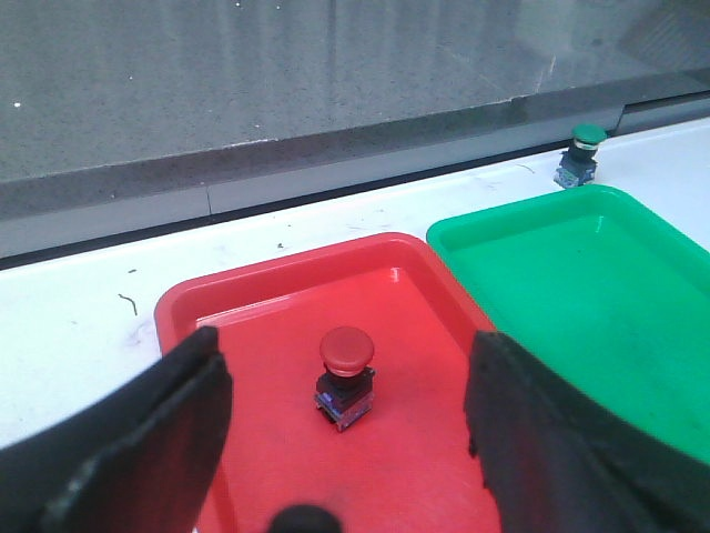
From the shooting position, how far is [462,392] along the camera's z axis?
441 millimetres

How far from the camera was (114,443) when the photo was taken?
70 millimetres

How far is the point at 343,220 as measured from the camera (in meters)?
0.62

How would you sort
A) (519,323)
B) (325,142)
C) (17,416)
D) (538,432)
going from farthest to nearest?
(325,142) > (519,323) > (17,416) > (538,432)

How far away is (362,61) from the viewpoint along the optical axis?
0.72 m

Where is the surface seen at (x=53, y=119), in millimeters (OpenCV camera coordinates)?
(-317, -128, 575)

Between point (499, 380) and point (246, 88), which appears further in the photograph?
point (246, 88)

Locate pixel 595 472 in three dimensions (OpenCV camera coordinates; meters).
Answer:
(0.031, 0.030, 0.071)

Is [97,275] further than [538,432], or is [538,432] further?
[97,275]

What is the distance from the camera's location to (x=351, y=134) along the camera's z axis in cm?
59.7

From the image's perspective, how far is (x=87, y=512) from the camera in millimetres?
64

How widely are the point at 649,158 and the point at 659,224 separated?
0.598 feet

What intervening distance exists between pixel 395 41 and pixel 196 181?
0.39m

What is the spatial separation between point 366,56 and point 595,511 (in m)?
0.73

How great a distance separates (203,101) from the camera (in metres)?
0.62

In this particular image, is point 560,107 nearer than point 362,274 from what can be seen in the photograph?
No

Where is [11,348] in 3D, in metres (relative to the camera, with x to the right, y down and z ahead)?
(-0.292, 0.090, 0.465)

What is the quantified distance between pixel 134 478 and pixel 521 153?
72.2cm

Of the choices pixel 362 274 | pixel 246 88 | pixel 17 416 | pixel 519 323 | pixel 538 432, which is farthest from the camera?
pixel 246 88

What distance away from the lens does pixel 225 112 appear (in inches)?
23.73

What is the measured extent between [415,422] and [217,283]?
0.21 metres

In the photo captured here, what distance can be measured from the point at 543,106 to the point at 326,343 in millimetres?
460

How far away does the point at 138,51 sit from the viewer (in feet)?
2.36
